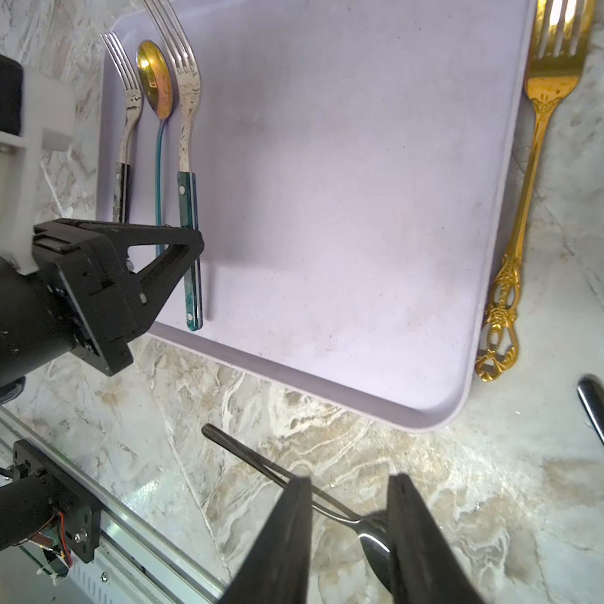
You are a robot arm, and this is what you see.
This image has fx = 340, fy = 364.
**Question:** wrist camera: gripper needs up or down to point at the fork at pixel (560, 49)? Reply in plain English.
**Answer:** It's up.

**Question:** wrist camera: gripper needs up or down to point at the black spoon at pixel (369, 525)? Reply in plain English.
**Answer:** It's down.

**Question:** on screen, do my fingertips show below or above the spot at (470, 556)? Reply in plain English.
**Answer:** The fingertips appear above the spot at (470, 556) in the picture.

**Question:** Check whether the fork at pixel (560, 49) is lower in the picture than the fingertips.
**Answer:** No.

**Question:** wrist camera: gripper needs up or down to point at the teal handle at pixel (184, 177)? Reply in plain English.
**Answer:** It's up.

